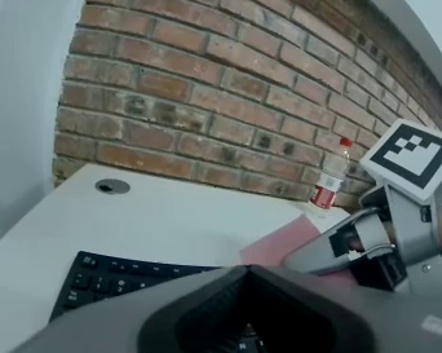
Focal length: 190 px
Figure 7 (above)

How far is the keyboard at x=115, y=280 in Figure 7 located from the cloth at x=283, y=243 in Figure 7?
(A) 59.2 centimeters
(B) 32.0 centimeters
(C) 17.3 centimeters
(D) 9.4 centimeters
(C)

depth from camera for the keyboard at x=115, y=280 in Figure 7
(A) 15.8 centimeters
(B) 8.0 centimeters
(A)

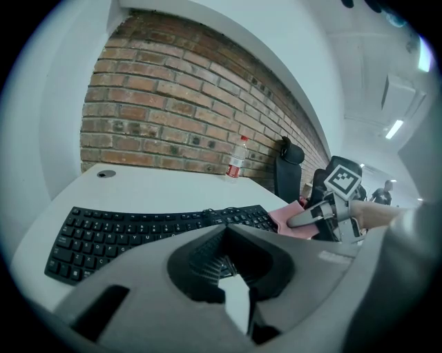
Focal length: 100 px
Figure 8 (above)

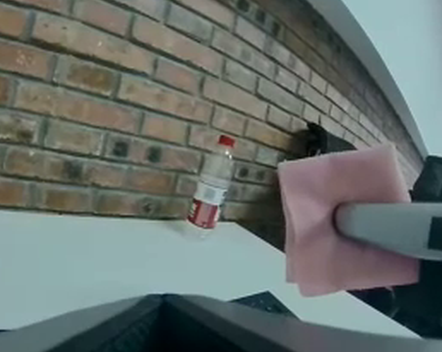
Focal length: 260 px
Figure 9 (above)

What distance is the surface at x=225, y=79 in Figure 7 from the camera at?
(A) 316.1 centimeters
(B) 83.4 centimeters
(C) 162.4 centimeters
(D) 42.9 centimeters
(D)

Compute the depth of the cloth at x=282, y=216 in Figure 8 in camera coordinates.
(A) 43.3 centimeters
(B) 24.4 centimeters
(B)

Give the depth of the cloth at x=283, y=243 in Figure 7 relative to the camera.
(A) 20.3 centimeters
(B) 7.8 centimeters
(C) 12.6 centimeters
(A)

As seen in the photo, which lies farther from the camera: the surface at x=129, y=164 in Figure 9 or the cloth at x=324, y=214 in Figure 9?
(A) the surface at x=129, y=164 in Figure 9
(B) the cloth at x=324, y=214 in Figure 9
(A)

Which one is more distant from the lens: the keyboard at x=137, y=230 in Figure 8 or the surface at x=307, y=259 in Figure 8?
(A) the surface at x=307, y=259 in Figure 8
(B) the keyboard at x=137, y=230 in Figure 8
(B)

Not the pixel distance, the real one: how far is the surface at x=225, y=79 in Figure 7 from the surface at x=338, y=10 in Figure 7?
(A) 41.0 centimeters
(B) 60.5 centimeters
(A)

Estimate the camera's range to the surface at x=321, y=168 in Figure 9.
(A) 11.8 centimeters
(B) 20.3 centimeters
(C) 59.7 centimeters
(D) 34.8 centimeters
(B)

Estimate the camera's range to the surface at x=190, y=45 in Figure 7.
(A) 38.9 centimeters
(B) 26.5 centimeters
(A)

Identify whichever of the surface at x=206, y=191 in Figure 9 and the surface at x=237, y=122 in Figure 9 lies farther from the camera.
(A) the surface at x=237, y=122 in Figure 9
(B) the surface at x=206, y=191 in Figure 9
(A)

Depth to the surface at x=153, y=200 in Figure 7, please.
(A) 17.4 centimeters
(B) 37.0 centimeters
(B)

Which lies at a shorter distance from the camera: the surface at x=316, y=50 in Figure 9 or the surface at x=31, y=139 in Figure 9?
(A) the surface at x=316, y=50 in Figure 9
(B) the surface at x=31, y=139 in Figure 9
(B)

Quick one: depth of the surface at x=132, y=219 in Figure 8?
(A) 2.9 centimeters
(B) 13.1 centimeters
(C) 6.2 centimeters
(B)

